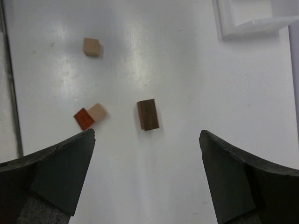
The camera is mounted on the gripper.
What is the current distance between the fingertips and the dark block near (147, 114)?

roughly 21.3 centimeters

